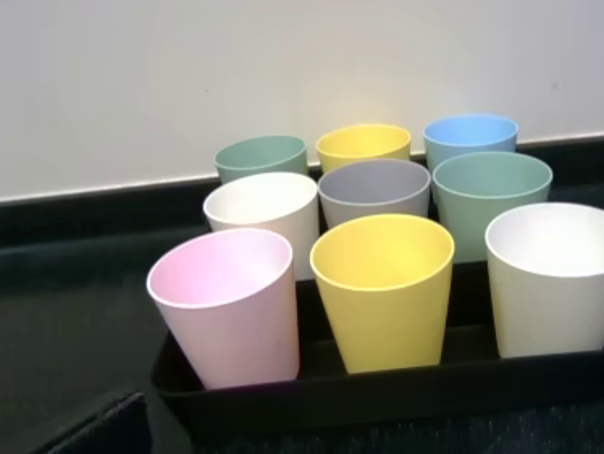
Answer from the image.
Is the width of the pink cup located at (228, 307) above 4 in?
Nope.
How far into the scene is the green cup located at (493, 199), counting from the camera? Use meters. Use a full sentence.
The green cup located at (493, 199) appears at a camera distance of 0.308 m.
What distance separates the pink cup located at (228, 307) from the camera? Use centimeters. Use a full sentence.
Measured from the camera, the pink cup located at (228, 307) is 24.7 cm away.
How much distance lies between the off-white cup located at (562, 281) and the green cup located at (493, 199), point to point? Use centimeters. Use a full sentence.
The off-white cup located at (562, 281) and the green cup located at (493, 199) are 8.4 cm apart.
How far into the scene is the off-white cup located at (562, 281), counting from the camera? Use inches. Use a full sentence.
The off-white cup located at (562, 281) has a depth from the camera of 9.5 in.
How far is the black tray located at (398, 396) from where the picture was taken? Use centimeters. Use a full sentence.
The black tray located at (398, 396) lies at roughly 27.1 cm from the camera.
